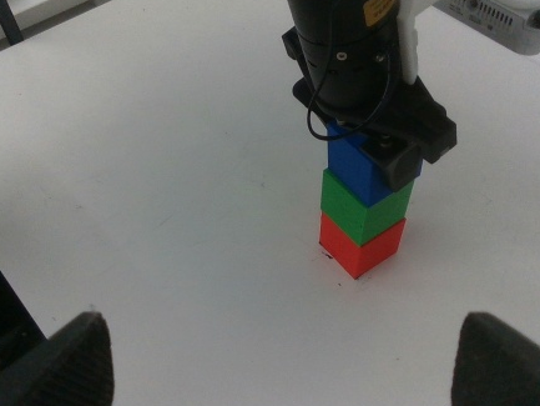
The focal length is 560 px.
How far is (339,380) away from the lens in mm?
442

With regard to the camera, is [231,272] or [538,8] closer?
[538,8]

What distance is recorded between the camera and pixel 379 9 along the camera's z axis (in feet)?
0.913

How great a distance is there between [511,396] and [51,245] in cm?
48.8

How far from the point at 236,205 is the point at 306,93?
189 millimetres

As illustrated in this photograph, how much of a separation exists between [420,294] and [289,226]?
130mm

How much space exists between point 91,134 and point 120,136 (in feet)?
0.106

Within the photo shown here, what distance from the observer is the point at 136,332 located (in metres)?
0.468

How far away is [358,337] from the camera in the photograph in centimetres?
46.2

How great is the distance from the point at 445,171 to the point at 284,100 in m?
0.189

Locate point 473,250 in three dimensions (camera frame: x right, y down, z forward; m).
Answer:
(0.181, 0.042, 0.510)

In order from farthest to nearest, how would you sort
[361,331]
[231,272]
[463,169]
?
[463,169], [231,272], [361,331]

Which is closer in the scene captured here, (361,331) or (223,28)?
(361,331)

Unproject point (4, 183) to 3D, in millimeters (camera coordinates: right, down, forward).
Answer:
(-269, -20, 566)

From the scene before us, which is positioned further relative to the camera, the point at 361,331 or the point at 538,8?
the point at 361,331

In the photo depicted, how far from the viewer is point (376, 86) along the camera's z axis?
31.9cm

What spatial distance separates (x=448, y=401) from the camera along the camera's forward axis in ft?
1.415

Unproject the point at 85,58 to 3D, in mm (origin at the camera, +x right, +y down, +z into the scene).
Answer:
(-223, -175, 679)

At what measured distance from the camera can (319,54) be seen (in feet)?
0.998

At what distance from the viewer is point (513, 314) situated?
0.473m

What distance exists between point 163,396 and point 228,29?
45.7 centimetres

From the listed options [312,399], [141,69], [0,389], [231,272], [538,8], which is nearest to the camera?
[0,389]

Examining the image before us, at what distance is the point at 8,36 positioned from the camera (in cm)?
69.7
